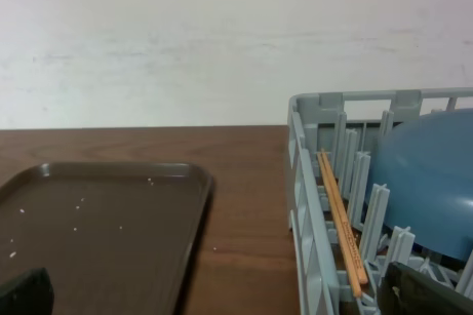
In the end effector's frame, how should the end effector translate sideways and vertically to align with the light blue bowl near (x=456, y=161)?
Right: 201 mm, down: 34 mm
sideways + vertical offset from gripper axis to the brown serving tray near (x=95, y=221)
Left: 140 mm, down: 150 mm
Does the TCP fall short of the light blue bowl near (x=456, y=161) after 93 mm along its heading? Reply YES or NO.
YES
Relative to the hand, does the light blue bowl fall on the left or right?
Right
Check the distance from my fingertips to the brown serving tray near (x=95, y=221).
338 mm
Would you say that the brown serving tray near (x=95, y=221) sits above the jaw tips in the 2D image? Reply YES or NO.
YES
